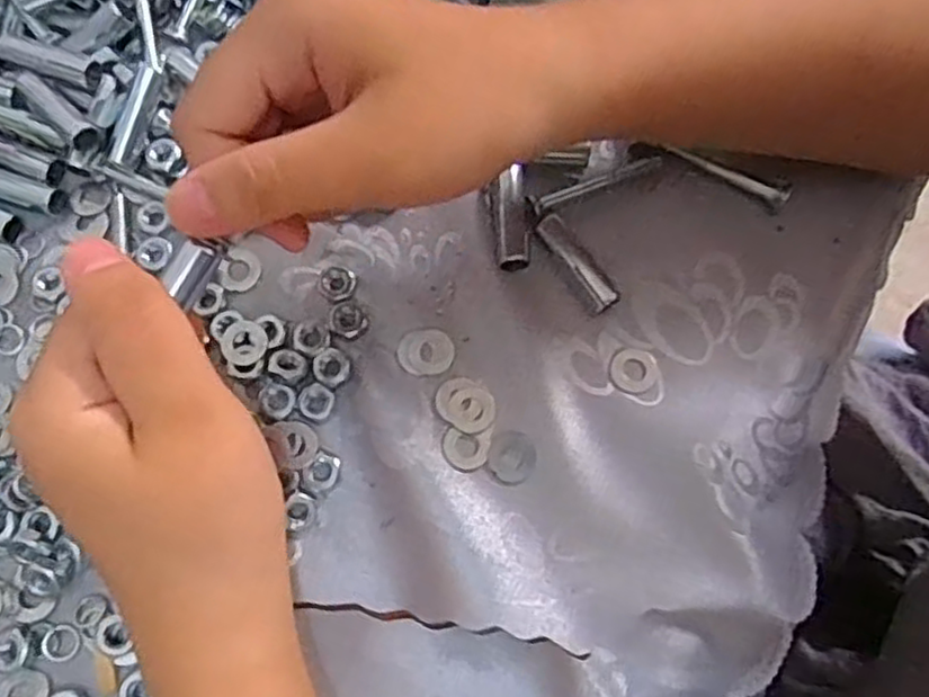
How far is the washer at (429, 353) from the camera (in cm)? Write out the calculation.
Edge pixels: (396, 353), (455, 353)
Physical size ≈ 2.1 cm
Size in pixels = 455 - 396 = 59 px
Focal length ≈ 790 px
Distance from the camera = focal length * physical size / size in pixels = 790 * 2.1 / 59 = 28.1 cm
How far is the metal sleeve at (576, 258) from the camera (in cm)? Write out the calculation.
Edge pixels: (541, 217), (610, 309)
Physical size ≈ 4.2 cm
Size in pixels = sqrt((610 - 541)^2 + (309 - 217)^2) = 115 px
Distance from the camera = focal length * physical size / size in pixels = 790 * 4.2 / 115 = 28.9 cm
